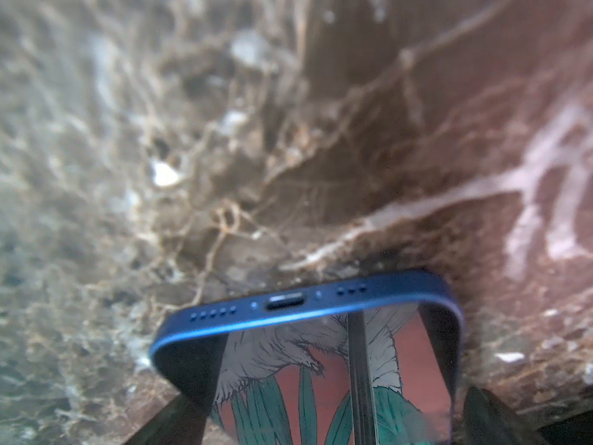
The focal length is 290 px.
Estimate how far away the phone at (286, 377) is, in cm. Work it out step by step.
Actual span ≈ 8.1 cm
Opposite edges: (166, 377), (456, 377)
Span in the image = 456 - 166 = 290 px
Distance = focal length · actual span / span in the image = 290 · 8.1 / 290 = 8.1 cm
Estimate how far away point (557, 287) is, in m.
0.065
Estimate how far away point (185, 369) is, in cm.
7.3
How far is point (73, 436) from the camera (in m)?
0.122
